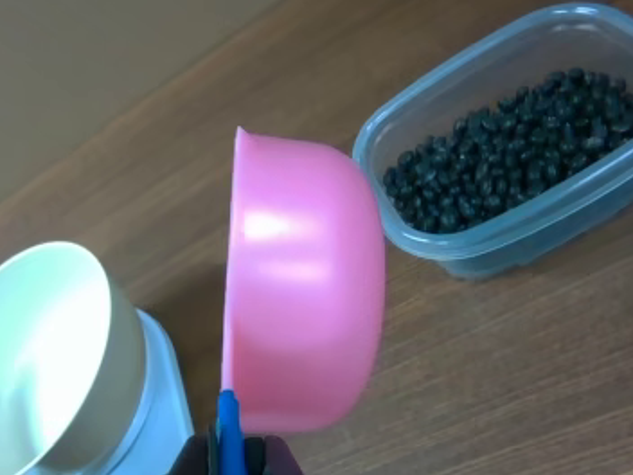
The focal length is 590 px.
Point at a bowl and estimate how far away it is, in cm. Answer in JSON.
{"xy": [581, 35], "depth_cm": 31.8}
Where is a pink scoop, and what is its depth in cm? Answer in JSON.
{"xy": [306, 240], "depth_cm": 9.9}
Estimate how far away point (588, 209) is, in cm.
30.1
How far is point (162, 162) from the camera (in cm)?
56.2
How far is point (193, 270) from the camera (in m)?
0.47
